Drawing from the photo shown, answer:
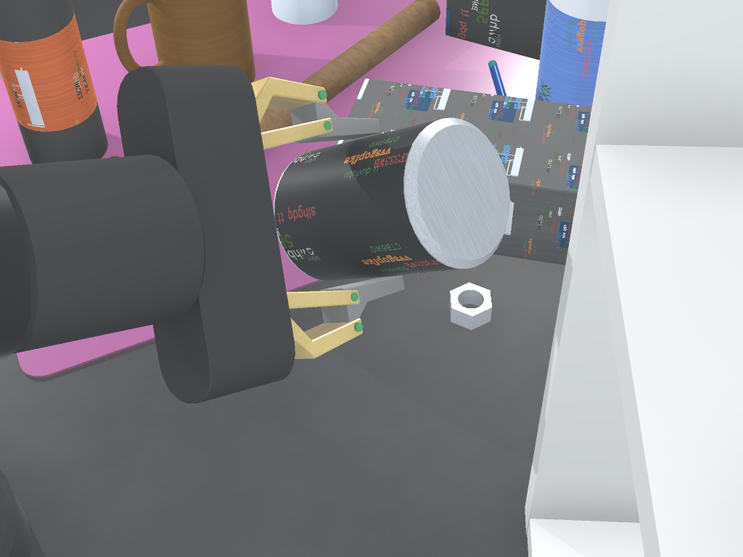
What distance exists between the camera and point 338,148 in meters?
0.525

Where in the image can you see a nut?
(470, 297)

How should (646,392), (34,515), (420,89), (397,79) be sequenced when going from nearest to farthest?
(646,392) < (34,515) < (420,89) < (397,79)

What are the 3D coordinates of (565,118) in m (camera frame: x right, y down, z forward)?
(0.133, -0.109, 0.688)

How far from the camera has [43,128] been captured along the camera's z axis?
28.66 inches

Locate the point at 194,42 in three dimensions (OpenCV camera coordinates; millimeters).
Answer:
(-137, -182, 776)

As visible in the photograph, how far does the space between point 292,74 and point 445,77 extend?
129mm

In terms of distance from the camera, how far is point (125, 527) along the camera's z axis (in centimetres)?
55.0

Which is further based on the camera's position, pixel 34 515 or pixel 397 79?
pixel 397 79

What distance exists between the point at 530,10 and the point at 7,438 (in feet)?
1.706

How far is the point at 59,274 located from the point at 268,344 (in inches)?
4.26

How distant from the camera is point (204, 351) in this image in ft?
1.396

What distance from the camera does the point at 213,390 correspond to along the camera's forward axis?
0.430 metres

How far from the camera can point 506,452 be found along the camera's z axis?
0.579 meters

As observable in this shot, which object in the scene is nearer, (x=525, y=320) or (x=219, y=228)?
(x=219, y=228)

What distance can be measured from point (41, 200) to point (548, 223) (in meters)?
0.373

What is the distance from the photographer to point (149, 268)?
393 millimetres

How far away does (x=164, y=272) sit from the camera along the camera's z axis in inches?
15.67
